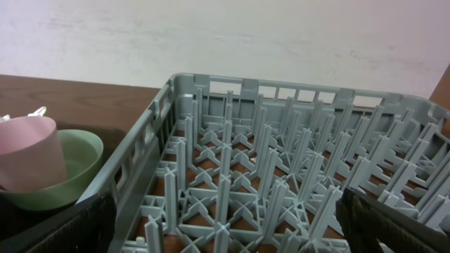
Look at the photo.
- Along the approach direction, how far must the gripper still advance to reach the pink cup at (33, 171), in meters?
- Around 0.126 meters forward.
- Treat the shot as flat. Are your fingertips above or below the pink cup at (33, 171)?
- In the shot, the fingertips are below the pink cup at (33, 171).
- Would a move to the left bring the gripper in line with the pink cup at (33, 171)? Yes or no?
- Yes
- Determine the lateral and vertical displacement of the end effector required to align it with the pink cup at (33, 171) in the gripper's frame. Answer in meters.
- You'd move 0.204 meters left and 0.074 meters down.
